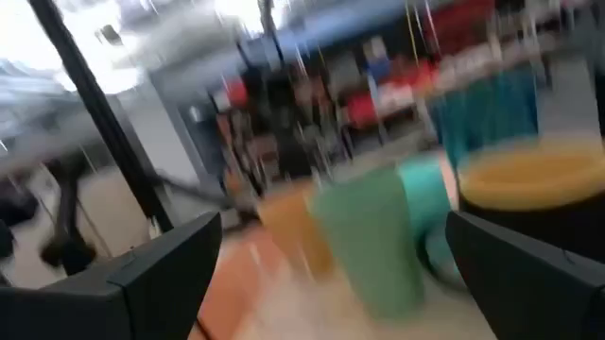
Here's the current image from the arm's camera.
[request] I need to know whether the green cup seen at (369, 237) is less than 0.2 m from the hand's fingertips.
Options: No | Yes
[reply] Yes
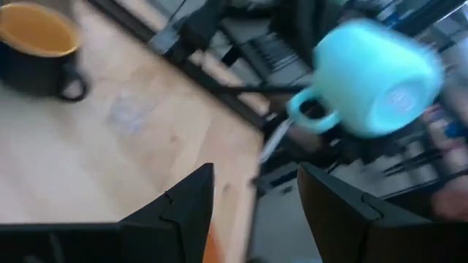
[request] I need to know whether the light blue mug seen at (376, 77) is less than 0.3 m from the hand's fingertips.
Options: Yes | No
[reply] Yes
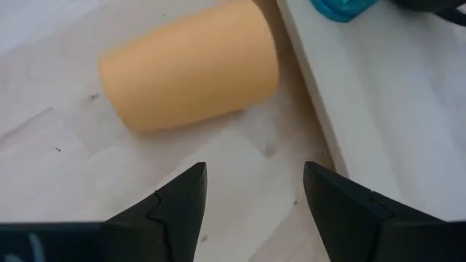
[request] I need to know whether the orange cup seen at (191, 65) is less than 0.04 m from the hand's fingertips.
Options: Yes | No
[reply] No
